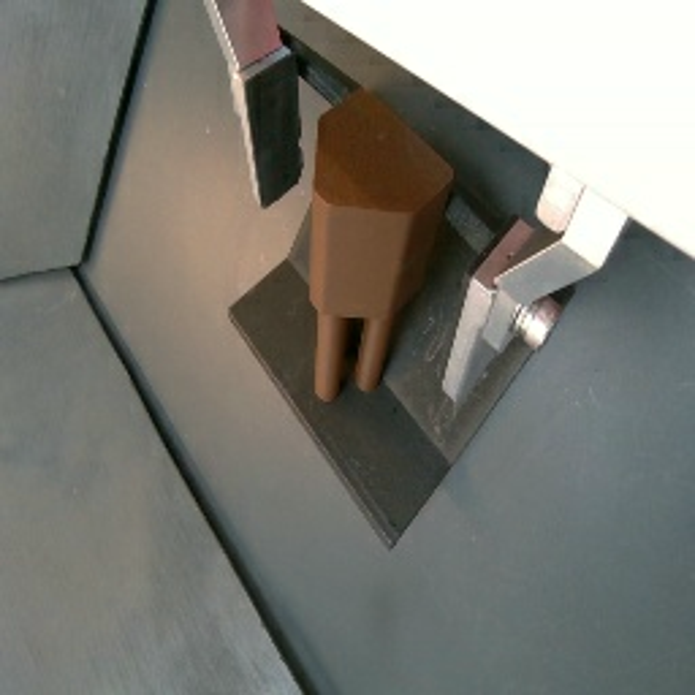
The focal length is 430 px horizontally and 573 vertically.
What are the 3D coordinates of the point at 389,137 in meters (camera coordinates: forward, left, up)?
(0.128, -0.015, 0.048)

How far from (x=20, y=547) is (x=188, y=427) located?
12.3cm

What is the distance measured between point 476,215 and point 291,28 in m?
0.15

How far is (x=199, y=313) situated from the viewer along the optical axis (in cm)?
28.6

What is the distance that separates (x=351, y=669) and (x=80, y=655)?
0.555 feet

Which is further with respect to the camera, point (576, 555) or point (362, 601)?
point (362, 601)

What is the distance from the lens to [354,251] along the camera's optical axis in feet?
0.42

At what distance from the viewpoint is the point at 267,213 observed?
0.25 meters

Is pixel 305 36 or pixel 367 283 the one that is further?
pixel 305 36

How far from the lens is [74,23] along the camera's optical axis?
0.906ft

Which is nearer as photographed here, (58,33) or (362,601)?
(362,601)

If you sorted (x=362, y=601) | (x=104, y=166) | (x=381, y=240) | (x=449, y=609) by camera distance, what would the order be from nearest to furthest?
(x=381, y=240) < (x=449, y=609) < (x=362, y=601) < (x=104, y=166)

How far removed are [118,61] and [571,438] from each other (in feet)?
1.06

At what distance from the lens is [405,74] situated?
0.20 m

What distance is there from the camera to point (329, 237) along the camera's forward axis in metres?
0.12

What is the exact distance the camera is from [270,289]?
22.6cm

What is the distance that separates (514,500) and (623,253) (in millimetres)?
89

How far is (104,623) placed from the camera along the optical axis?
0.27 metres

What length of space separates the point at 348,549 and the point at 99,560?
0.563 ft

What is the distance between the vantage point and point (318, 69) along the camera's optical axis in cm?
15.0

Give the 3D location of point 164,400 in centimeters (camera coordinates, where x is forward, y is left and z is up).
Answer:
(31.6, 13.1, -3.0)

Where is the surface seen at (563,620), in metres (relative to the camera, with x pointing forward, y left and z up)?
(0.183, -0.097, -0.089)

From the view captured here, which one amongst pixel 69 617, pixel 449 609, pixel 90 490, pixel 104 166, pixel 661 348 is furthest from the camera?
pixel 104 166
